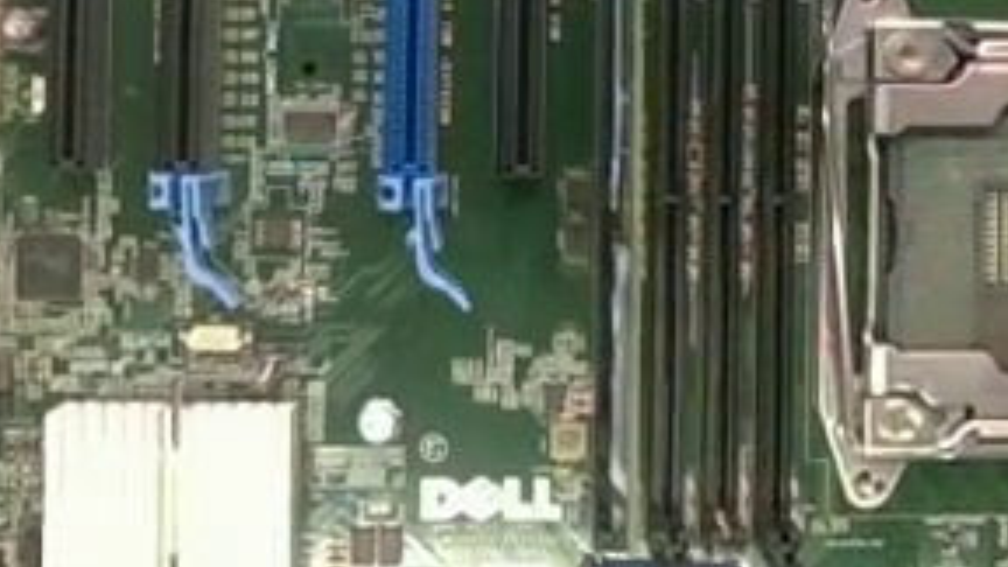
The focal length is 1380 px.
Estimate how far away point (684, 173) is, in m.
0.262
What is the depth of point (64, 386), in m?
0.255
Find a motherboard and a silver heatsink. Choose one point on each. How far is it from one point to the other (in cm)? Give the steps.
Motherboard: pixel (537, 397), depth ≈ 26.0 cm
Silver heatsink: pixel (173, 516), depth ≈ 24.8 cm
Offset in the image plane ≈ 6.8 cm
Depth offset = 26.0 - 24.8 = 1.2 cm
Straight-line distance = √(offset in the image plane² + depth offset²) = √(6.8² + 1.2²) = 6.9 cm
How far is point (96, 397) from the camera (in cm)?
25.5
